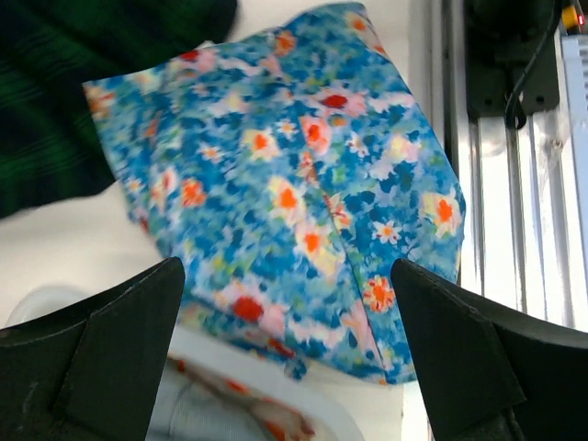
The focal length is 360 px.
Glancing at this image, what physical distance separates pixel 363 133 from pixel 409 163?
42mm

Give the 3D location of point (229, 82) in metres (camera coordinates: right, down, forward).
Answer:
(-0.061, -0.132, 0.332)

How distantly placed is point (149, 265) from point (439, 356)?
1.036ft

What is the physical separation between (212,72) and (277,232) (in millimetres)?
179

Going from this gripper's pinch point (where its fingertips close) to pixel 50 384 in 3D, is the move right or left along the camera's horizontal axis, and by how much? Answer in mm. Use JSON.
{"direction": "left", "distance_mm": 45}

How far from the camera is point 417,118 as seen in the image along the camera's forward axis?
26.7 cm

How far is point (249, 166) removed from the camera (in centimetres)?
29.2

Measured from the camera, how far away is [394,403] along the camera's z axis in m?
0.28

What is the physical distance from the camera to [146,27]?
0.34 meters

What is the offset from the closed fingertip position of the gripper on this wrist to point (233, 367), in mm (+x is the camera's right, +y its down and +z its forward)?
(-34, 65, 61)

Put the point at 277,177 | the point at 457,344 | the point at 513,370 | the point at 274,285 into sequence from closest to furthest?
the point at 513,370
the point at 457,344
the point at 274,285
the point at 277,177

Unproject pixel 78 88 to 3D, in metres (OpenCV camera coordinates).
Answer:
(-0.218, -0.136, 0.355)

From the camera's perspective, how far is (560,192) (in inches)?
11.27

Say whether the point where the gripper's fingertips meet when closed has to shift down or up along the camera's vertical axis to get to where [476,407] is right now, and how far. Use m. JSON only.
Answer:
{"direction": "down", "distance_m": 0.025}

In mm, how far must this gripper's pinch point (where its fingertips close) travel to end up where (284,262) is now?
115

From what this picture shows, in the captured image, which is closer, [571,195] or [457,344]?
[457,344]

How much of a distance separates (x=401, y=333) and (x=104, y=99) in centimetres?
33.9

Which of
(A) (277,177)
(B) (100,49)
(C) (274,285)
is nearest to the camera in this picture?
(C) (274,285)

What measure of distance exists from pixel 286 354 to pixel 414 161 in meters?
0.18

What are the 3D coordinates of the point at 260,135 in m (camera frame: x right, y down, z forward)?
(-0.029, -0.074, 0.300)

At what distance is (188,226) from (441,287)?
7.89 inches

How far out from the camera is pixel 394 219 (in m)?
0.27

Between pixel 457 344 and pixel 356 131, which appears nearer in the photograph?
pixel 457 344

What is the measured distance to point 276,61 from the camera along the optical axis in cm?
34.9

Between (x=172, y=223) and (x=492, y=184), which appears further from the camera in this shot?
(x=492, y=184)

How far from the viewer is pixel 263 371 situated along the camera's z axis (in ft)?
0.67

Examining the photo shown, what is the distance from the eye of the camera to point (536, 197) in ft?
0.95
